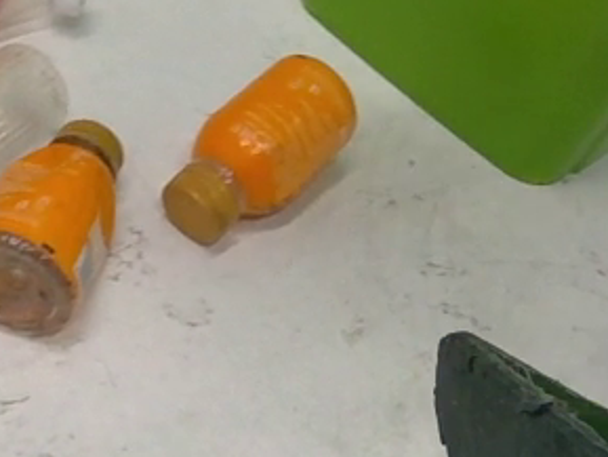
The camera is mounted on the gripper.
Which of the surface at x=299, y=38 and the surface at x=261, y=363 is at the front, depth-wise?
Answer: the surface at x=261, y=363
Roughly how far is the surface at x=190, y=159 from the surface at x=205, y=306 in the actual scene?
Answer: approx. 10.6 centimeters
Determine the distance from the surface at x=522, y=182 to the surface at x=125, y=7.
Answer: approx. 28.7 centimeters
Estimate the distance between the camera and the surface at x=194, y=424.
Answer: approx. 42.5 centimeters
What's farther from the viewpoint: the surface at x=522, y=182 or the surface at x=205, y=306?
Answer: the surface at x=522, y=182
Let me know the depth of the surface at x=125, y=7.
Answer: approx. 61.2 centimeters
